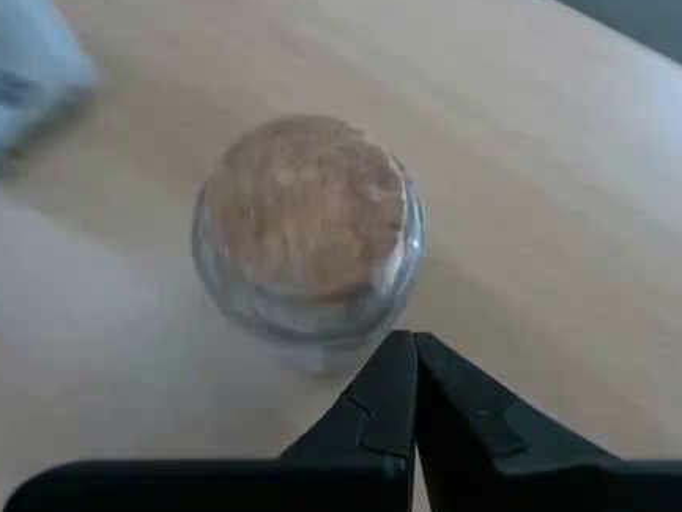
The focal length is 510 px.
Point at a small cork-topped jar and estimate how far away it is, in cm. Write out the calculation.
Pixel: (309, 240)
Opposite edges: (250, 328), (372, 143)
Size in the image = √((372 - 250)² + (328 - 143)²) = 222 px
Actual size ≈ 4.4 cm
Depth = focal length · actual size / size in the image = 510 · 4.4 / 222 = 10.1 cm
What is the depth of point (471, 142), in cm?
14.3
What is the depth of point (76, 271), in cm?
12.9
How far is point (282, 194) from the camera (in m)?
0.098
